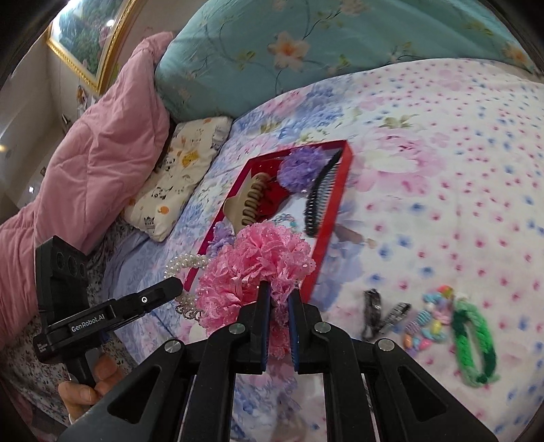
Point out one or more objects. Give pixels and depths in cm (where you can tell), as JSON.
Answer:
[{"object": "pink quilt", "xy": [95, 163]}, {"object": "green braided band", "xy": [473, 343]}, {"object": "pink ruffled scrunchie", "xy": [258, 262], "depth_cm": 11.9}]

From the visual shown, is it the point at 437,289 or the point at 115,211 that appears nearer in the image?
the point at 437,289

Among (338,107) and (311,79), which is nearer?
(338,107)

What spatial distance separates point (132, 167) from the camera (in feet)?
1.62

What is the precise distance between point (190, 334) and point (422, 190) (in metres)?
0.39

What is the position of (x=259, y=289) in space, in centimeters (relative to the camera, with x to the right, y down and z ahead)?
(-0.9, 3.0, 10.9)

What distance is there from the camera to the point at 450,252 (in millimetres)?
150

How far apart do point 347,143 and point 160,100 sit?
68.2 centimetres

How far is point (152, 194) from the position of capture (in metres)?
0.55

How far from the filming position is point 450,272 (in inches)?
5.63

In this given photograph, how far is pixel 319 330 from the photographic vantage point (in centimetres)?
7.5

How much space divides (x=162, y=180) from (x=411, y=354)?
72.0cm

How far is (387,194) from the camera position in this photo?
8.64 inches

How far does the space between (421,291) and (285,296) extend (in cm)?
13.9

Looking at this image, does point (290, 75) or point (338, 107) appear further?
point (290, 75)

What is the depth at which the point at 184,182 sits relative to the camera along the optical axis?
1.842ft

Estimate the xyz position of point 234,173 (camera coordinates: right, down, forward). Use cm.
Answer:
(-9.8, -14.0, 47.0)

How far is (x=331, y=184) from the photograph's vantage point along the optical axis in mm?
245
